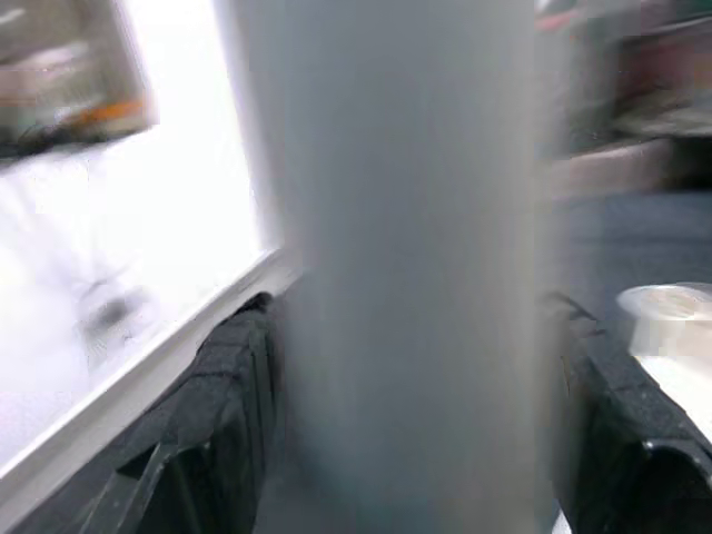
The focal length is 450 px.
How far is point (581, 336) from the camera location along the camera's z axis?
3.03 inches

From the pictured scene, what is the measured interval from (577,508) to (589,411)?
17 mm

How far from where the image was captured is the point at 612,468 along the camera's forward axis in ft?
0.206

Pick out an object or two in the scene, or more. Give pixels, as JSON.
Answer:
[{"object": "blurred leg", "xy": [402, 268]}]

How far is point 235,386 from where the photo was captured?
70 millimetres

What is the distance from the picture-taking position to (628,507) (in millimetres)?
62

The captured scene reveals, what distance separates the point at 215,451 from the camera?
64mm

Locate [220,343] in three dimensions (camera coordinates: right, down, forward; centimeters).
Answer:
(-2.5, 1.4, 8.0)

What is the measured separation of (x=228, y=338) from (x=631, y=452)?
0.213ft

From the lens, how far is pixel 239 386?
0.230 feet

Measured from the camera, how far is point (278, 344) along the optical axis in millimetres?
72

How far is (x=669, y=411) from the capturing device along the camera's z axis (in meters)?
0.065

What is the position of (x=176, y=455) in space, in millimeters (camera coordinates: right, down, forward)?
(-25, 26, 60)
